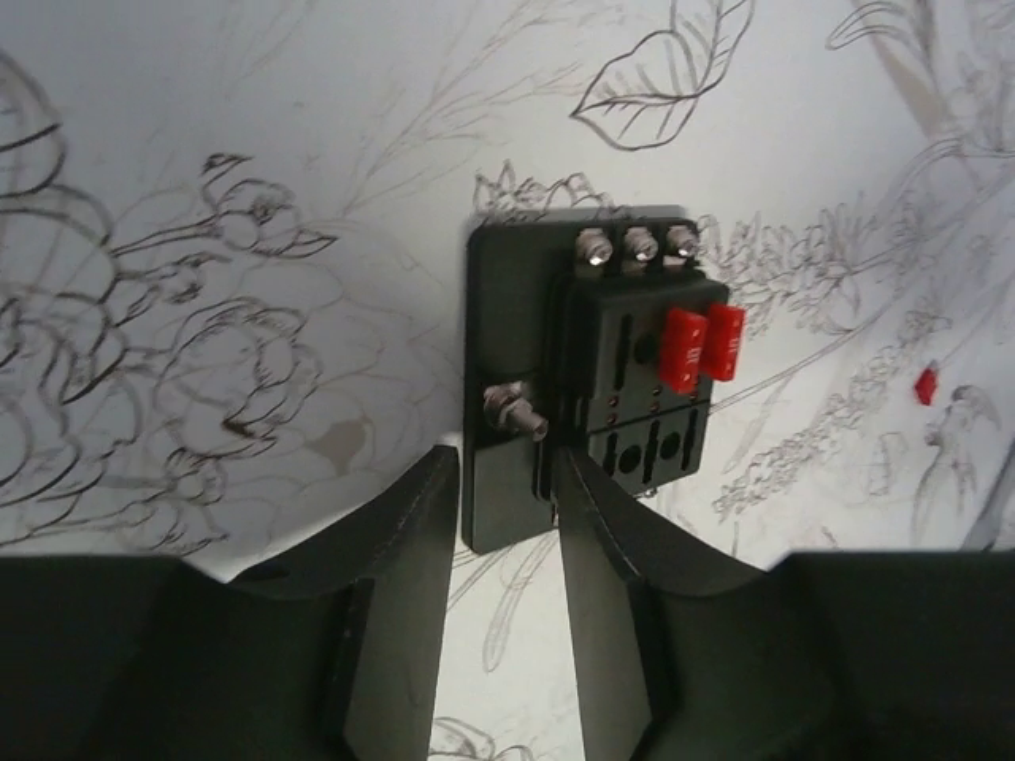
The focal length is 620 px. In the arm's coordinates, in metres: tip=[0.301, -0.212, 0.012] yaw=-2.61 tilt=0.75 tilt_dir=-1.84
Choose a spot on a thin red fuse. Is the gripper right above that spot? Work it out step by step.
Thin red fuse: pixel (685, 332)
Spot straight below the gripper: (476, 452)
Error right in the image ≈ 0.044 m
Error up in the image ≈ 0.030 m
Image right, in the arm's axes = (cos(yaw), sin(yaw)) = (cos(-2.61), sin(-2.61)) = (-0.862, -0.507)
Image up, in the arm's axes = (-sin(yaw), cos(yaw)) = (0.507, -0.862)
Move = error right · image right + error up · image up = 0.044 · (-0.862, -0.507) + 0.030 · (0.507, -0.862) = (-0.023, -0.048) m
Target = tip + move = (0.301, -0.212) + (-0.023, -0.048) = (0.278, -0.260) m
Distance to move = √((-0.023)² + (-0.048)²) = 0.053 m
Lined up (within 0.02 m)? 0.053 ≥ 0.02, so no
